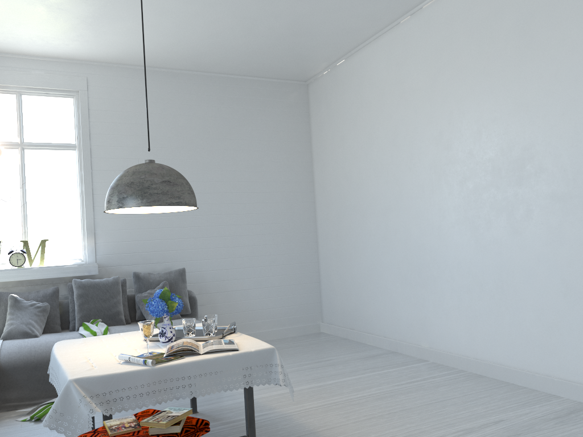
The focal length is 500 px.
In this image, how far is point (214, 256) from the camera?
265 inches

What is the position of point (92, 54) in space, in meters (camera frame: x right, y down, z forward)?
(-2.34, -2.04, 5.94)

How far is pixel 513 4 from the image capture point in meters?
4.20

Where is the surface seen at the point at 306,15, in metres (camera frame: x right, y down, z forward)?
(0.15, -2.21, 5.27)

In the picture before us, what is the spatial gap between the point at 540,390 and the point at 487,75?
8.90 ft

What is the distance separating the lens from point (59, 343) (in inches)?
139

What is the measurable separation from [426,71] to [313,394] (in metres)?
3.37

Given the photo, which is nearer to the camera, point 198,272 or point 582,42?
point 582,42

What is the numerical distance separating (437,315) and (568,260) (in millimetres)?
1601

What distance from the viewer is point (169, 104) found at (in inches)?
259

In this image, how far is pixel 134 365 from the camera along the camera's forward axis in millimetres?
2732

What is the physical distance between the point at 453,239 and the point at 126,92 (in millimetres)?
4325

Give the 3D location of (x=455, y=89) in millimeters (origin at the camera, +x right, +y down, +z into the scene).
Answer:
(1567, -1323, 4816)

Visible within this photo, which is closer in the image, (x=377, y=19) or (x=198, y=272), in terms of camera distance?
(x=377, y=19)

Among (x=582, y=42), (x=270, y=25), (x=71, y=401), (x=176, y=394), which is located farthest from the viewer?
(x=270, y=25)

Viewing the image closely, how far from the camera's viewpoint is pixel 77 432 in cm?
251

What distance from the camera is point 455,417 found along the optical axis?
3.61 meters

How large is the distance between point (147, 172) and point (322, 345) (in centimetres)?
396

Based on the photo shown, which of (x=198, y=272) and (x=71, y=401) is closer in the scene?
(x=71, y=401)

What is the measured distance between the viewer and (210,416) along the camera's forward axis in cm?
396

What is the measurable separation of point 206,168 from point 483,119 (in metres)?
3.63

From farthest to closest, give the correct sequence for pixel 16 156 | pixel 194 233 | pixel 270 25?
1. pixel 194 233
2. pixel 16 156
3. pixel 270 25

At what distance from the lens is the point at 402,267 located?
566cm
